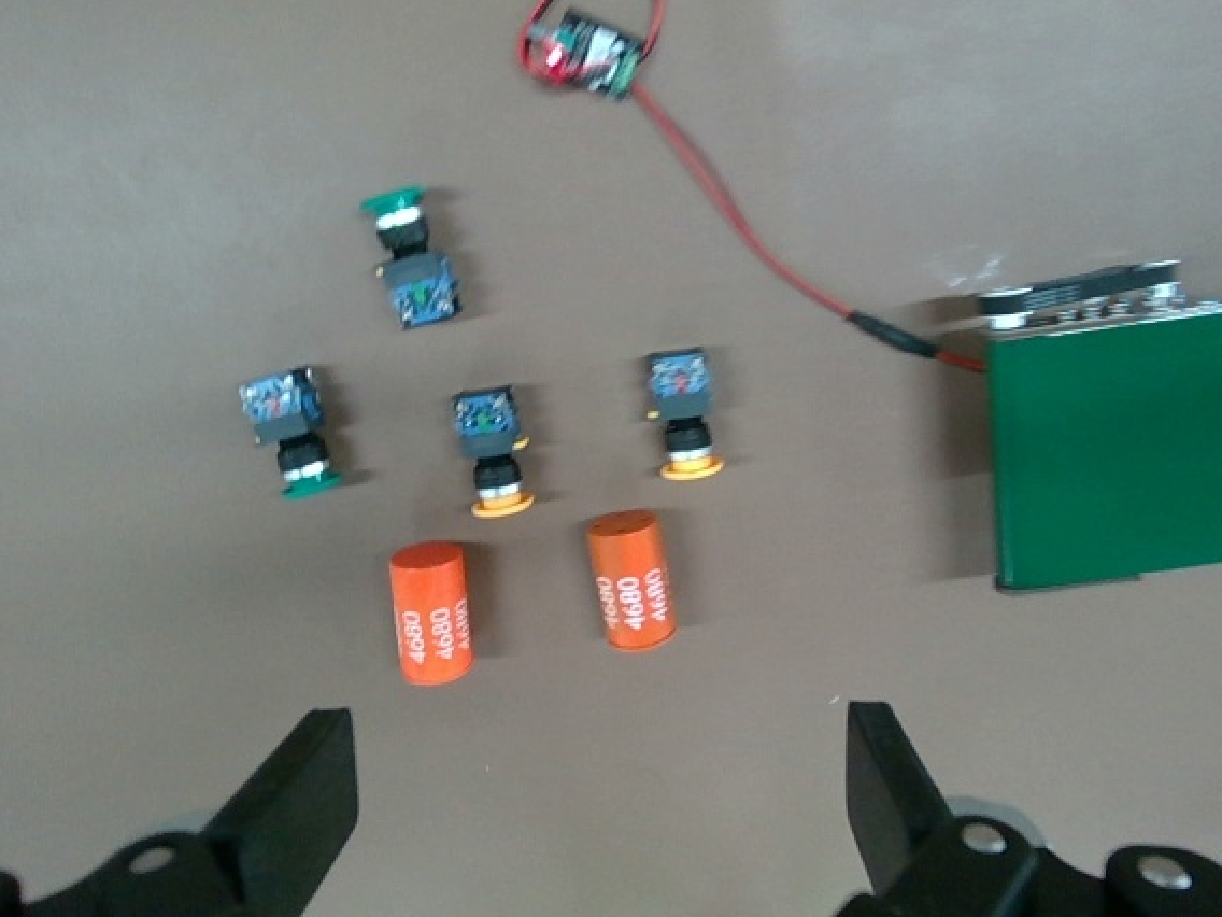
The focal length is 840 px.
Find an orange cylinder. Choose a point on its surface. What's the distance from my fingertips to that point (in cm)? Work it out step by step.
Where the fingertips would meet: at (606, 725), depth ≈ 16.4 cm
Orange cylinder: at (429, 599), depth ≈ 51.8 cm
Forward = object depth - fingertip depth = 51.8 - 16.4 = 35.4 cm
Right of the fingertips ≈ -13.3 cm
Down from the fingertips ≈ 5.6 cm
Straight-line distance = sqrt(forward^2 + right^2 + down^2) = sqrt(35.4^2 + (-13.3)^2 + 5.6^2) = 38.2 cm
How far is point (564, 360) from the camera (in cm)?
52.7
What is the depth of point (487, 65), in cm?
48.4
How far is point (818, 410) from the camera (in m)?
0.533
